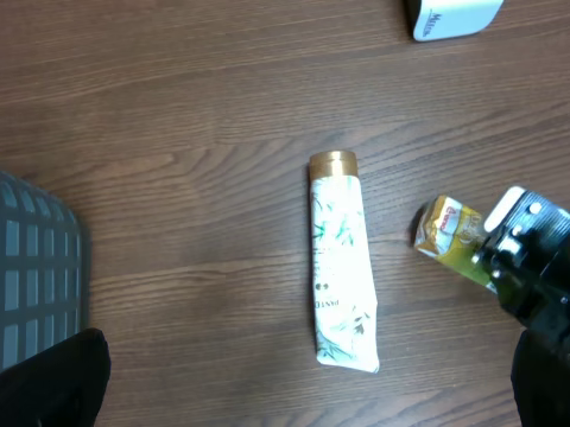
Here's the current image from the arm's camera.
### The white tube width?
5.1 cm.

### Tell me how far into the scene the white tube sits, measured from the camera.
35.6 cm.

